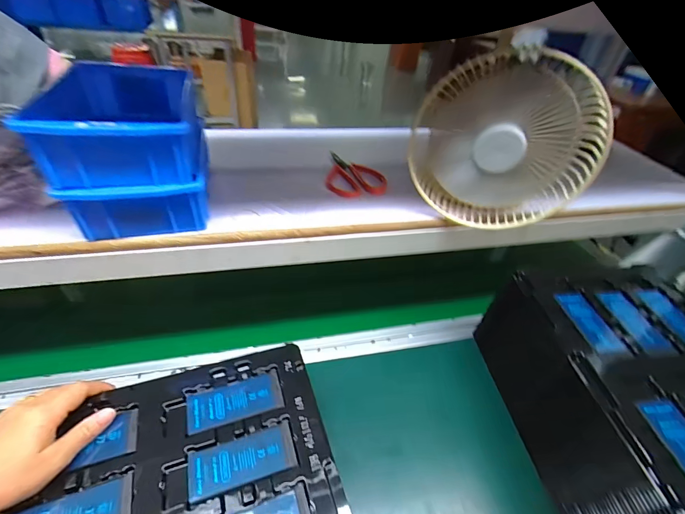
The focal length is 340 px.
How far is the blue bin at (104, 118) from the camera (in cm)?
36.7
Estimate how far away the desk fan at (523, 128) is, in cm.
40.5
